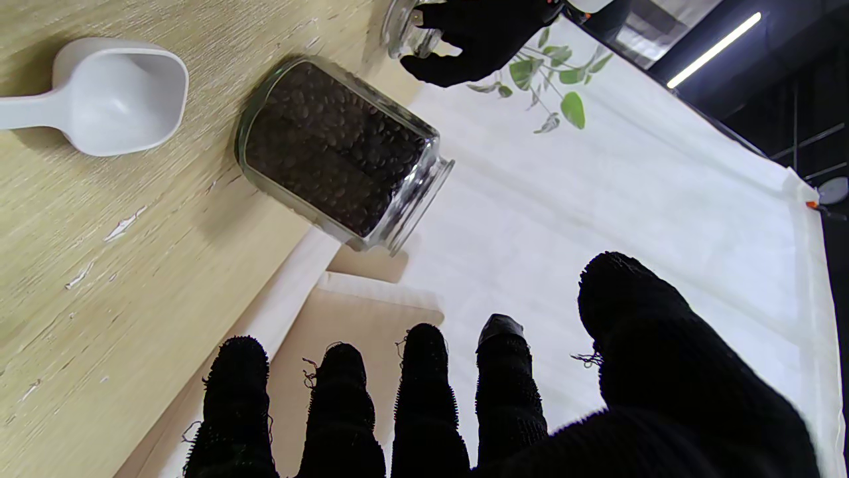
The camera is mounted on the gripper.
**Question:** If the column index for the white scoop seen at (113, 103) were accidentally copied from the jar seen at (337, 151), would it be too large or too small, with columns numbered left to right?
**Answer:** Too large

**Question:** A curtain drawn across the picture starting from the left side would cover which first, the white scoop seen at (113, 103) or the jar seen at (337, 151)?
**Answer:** The white scoop

